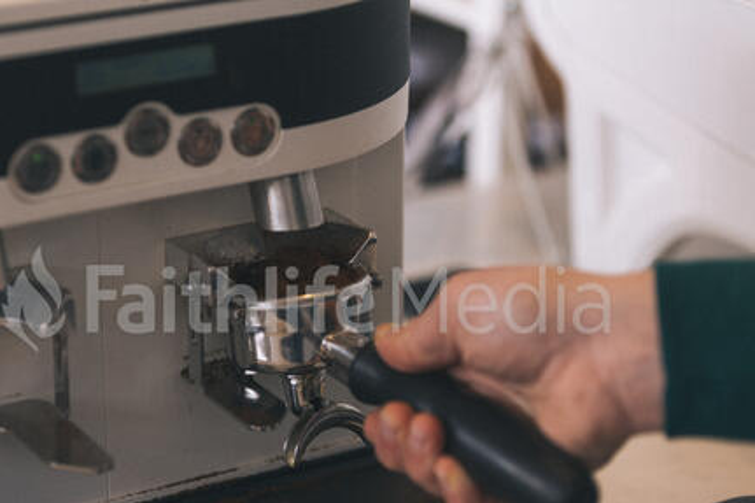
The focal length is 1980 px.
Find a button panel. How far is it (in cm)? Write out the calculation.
Pixel: (146, 151)
Edge pixels: (9, 176), (279, 127)
Span in the image = sqrt((279 - 9)^2 + (176 - 127)^2) = 274 px
True span: about 15.5 cm
Distance = focal length * true span / span in the image = 1980 * 15.5 / 274 = 112.0 cm
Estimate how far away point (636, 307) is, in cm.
114.8
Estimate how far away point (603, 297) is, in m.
1.163
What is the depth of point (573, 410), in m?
1.170
